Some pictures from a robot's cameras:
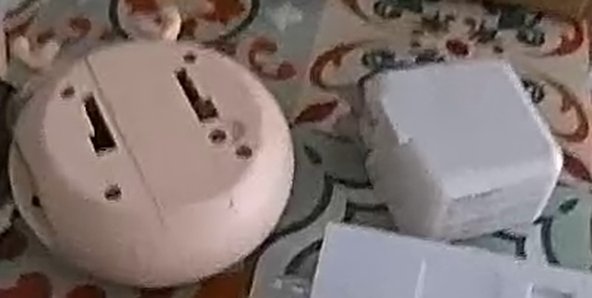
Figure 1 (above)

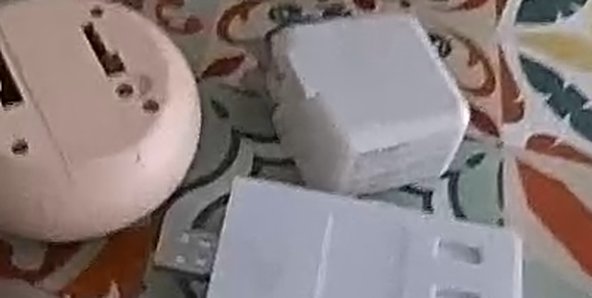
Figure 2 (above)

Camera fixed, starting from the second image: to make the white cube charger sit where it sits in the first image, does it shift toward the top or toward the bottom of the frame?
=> toward the bottom
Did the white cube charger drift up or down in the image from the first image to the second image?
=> up
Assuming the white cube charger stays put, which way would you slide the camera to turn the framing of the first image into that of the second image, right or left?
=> right
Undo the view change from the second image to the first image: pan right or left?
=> right
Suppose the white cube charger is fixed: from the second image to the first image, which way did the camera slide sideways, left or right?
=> left
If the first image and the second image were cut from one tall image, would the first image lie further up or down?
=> up
